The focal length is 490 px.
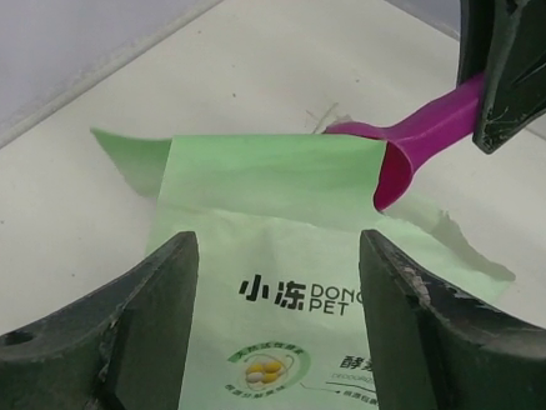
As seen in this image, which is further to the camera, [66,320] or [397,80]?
[397,80]

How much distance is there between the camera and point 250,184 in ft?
0.72

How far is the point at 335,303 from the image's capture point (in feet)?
0.81

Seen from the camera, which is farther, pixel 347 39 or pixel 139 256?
pixel 347 39

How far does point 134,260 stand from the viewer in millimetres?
502

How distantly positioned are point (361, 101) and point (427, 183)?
14.3cm

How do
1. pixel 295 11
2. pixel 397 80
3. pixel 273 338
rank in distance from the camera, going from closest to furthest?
pixel 273 338
pixel 397 80
pixel 295 11

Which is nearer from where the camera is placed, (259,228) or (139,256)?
(259,228)

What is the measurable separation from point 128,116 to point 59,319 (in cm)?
54.3

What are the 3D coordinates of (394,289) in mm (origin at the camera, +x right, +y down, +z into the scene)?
(25, 17, 102)

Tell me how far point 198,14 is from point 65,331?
0.69 metres

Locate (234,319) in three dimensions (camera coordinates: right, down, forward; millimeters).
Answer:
(-19, 55, 239)

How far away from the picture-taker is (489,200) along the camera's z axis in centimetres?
57.8

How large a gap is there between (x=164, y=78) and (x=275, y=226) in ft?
1.51

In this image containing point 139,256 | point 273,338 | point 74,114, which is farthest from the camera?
point 74,114

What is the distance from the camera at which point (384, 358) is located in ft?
0.38

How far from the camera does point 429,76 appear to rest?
0.68m

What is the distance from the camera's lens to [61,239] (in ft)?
1.67

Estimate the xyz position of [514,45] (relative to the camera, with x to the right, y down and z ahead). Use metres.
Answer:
(0.117, -0.077, 0.228)

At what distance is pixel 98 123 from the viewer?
23.04 inches

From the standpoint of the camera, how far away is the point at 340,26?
715 mm

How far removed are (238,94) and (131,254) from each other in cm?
25.0

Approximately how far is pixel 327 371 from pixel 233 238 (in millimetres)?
97
